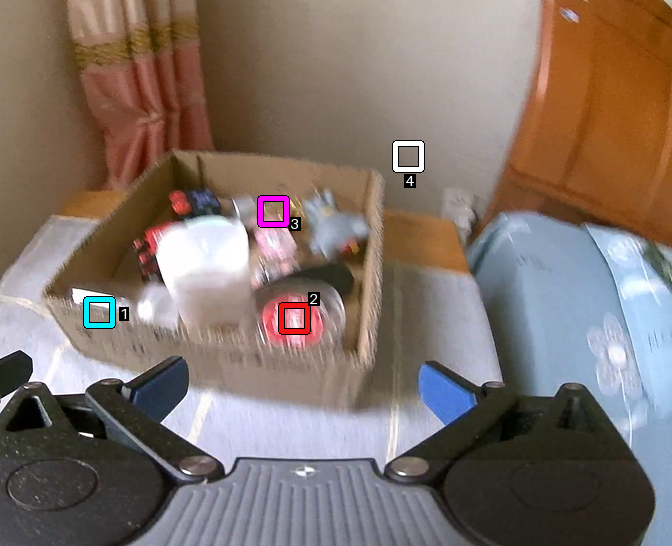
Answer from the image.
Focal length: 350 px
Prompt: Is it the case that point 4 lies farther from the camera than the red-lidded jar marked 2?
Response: yep

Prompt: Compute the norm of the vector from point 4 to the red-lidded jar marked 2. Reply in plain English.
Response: Measured in 3D, the distance from point 4 to the red-lidded jar marked 2 is 739 millimetres.

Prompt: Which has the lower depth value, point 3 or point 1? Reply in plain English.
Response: Comparing point 3 and point 1, the smaller distance from the camera belongs to point 1.

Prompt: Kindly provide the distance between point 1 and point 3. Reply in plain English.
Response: The Euclidean distance from point 1 to point 3 measures 212 millimetres.

